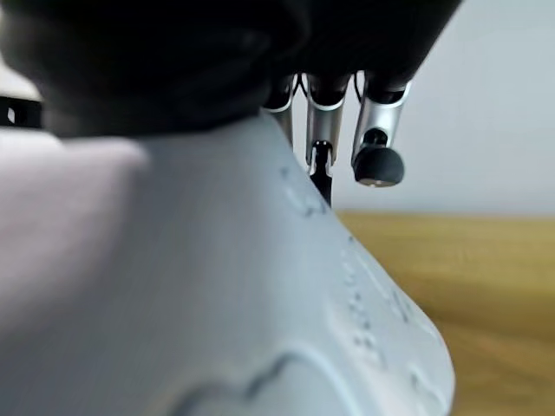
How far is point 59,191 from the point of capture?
6.3cm

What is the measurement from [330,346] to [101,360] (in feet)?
0.171

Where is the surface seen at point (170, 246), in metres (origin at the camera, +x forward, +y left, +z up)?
(0.049, 0.017, -0.004)

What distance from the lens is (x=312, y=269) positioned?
7.8 cm

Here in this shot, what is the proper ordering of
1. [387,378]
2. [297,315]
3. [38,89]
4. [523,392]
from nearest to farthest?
[38,89], [297,315], [387,378], [523,392]

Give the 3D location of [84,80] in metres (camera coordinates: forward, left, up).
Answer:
(0.042, 0.028, 0.022)

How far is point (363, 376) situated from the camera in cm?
7.8

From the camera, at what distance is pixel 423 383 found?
0.084 meters

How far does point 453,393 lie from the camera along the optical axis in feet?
0.331

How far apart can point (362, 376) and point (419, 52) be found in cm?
8.3

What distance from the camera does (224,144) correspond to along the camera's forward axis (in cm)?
6.1

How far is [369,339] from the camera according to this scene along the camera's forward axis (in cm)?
8.7

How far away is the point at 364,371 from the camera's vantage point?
79 millimetres

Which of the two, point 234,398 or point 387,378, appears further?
point 387,378

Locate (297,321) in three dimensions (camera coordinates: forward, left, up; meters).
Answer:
(0.066, -0.008, -0.024)

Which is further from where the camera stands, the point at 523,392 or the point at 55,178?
the point at 523,392

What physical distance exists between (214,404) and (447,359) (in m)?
0.109

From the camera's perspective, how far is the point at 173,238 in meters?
0.049

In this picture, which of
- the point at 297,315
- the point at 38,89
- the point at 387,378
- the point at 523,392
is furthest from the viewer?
the point at 523,392

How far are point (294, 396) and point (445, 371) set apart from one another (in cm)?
8.3

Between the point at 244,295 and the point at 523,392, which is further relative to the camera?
the point at 523,392

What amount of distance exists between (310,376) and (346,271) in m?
0.040

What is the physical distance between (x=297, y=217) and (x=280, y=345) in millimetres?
29
